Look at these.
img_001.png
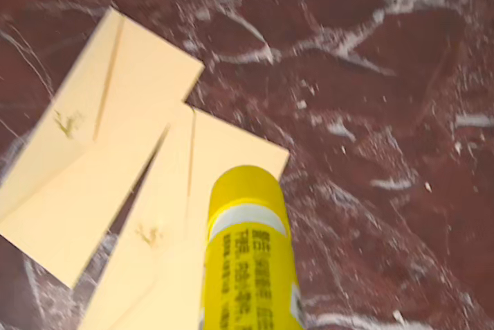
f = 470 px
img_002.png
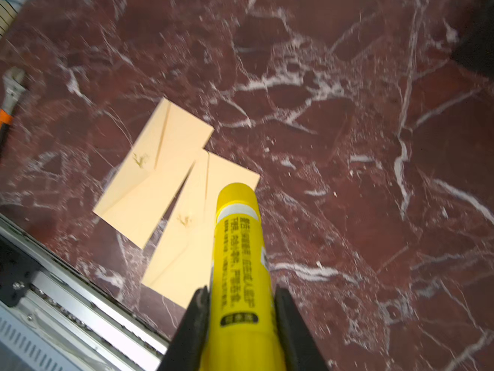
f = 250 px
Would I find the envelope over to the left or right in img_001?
left
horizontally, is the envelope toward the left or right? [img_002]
left
